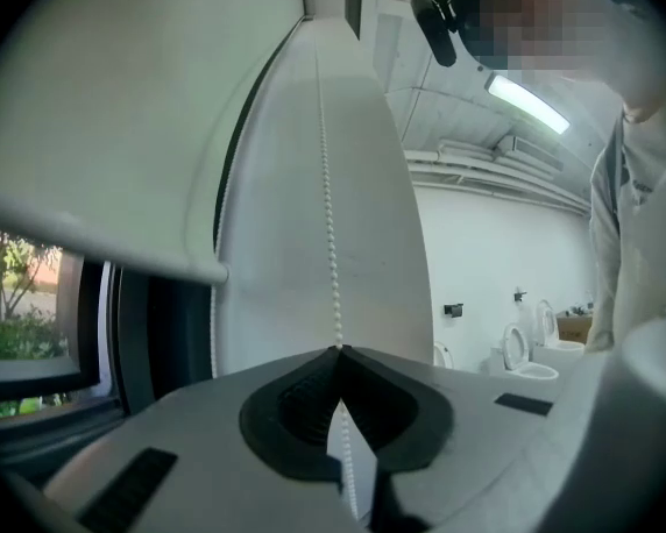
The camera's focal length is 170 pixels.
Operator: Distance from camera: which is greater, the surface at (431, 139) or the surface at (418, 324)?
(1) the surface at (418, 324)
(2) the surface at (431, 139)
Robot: 2
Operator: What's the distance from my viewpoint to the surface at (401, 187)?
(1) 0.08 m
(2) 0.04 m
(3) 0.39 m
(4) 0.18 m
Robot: 4
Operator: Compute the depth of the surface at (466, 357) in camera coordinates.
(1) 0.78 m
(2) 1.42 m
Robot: 2
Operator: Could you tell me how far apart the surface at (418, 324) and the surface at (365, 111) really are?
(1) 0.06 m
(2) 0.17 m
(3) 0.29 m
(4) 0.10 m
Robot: 3
